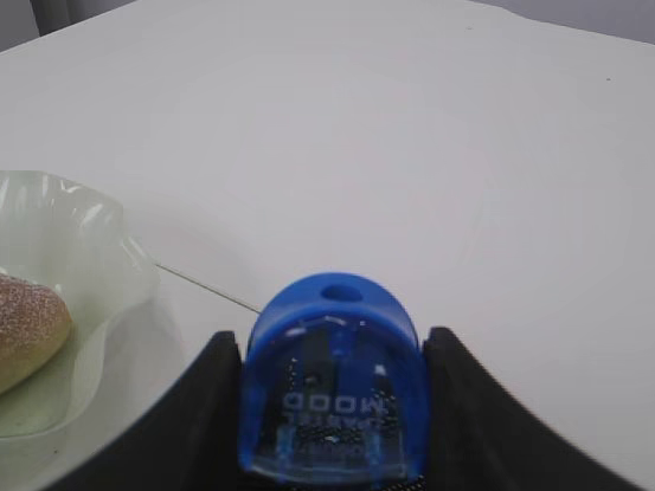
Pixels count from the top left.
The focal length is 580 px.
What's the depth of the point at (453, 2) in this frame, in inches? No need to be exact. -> 30 inches
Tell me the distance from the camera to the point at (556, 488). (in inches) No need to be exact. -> 3 inches
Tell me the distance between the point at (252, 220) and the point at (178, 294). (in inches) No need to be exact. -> 3 inches
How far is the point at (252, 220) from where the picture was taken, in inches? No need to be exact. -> 16 inches
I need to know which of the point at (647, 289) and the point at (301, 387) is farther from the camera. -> The point at (647, 289)
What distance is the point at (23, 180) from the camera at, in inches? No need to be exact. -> 14 inches
